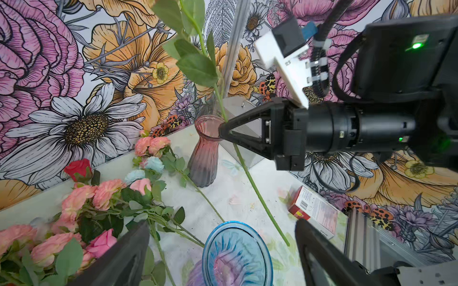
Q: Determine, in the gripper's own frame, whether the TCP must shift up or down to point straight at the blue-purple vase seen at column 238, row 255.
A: Down.
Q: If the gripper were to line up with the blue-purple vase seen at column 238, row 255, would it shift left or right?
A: Right.
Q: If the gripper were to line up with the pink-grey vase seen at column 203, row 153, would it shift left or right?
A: Left.
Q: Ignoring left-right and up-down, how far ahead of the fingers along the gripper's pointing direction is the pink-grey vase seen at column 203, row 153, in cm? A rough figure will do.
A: 33 centimeters.
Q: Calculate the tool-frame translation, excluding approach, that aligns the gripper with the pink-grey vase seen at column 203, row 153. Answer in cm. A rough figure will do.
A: Left: 6 centimeters / down: 15 centimeters.
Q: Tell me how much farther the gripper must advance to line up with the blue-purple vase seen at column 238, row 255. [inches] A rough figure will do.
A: 4 inches.
